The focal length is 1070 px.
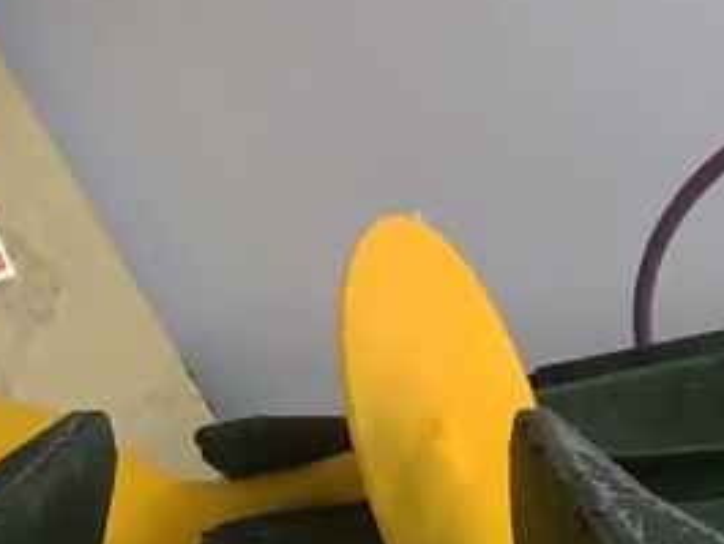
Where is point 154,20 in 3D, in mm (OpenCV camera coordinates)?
(-151, -183, 770)

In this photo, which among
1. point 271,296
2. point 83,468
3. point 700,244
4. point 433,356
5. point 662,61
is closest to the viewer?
point 83,468

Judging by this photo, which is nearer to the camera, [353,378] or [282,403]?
[353,378]

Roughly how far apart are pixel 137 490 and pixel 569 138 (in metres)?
0.58

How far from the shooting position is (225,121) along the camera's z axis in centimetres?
77.8

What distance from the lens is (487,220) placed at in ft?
2.45

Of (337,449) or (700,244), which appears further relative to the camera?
(700,244)

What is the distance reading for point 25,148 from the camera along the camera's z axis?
76.0 cm

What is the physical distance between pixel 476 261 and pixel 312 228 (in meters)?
0.12

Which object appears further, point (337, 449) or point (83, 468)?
point (337, 449)

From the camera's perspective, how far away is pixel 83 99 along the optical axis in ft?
2.65

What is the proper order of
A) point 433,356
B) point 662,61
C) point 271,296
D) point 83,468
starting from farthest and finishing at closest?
point 271,296 > point 662,61 > point 433,356 > point 83,468

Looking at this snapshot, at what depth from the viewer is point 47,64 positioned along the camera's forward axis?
0.81m

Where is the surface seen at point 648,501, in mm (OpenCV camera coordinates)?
(29, 23, 108)

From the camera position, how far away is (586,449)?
126 mm

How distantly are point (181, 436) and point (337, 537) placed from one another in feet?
2.06

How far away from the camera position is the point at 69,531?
0.12 m

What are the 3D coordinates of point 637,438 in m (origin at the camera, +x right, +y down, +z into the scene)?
(0.055, 0.033, 0.214)

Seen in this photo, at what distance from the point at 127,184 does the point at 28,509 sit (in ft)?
2.40

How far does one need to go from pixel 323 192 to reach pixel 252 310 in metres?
0.11

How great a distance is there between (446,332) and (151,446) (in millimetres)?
606

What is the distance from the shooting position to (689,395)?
218 mm

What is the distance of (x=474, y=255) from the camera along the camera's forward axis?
0.76 meters
